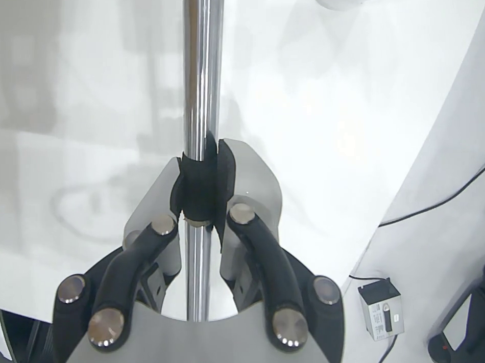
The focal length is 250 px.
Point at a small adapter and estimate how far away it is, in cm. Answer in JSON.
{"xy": [381, 317], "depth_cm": 84.4}
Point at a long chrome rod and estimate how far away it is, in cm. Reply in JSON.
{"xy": [202, 30], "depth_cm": 9.5}
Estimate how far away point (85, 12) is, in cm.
16.0
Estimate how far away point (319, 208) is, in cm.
19.7
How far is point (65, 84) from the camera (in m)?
0.175
